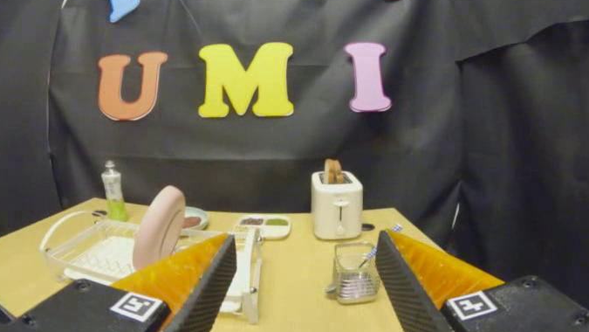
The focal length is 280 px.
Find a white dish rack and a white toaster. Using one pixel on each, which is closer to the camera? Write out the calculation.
White dish rack: at (91, 252), depth ≈ 42.4 cm
White toaster: at (337, 204), depth ≈ 65.8 cm
Compare the depths: 42.4 < 65.8
Closer to the camera: white dish rack
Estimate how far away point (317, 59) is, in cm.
100.8
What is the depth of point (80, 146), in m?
0.872
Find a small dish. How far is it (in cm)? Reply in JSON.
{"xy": [195, 217], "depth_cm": 76.9}
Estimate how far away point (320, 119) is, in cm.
100.4
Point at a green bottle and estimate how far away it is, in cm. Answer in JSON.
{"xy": [114, 192], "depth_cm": 66.7}
